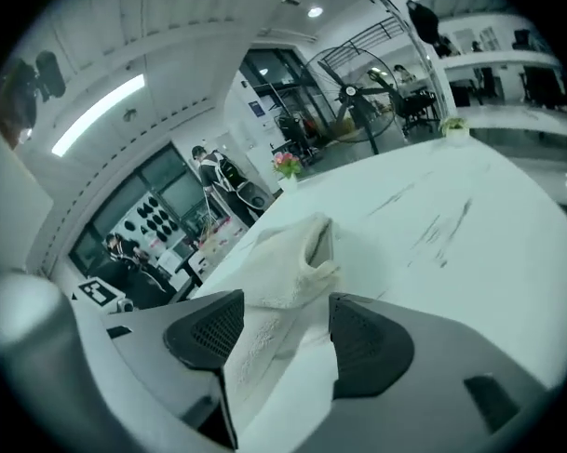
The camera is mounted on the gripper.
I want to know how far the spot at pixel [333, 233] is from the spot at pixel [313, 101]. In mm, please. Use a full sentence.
The direct distance between the spot at pixel [333, 233] and the spot at pixel [313, 101] works out to 6231 millimetres.
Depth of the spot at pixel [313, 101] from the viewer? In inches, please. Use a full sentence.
The distance from the camera to the spot at pixel [313, 101] is 165.0 inches.
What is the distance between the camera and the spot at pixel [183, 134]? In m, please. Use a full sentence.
The depth of the spot at pixel [183, 134] is 2.232 metres.
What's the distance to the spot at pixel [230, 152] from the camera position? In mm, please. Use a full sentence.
The spot at pixel [230, 152] has a depth from the camera of 2406 millimetres.
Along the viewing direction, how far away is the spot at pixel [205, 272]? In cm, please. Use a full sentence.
In camera coordinates, the spot at pixel [205, 272] has a depth of 250.0 centimetres.
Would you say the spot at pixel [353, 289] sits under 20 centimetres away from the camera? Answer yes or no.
yes
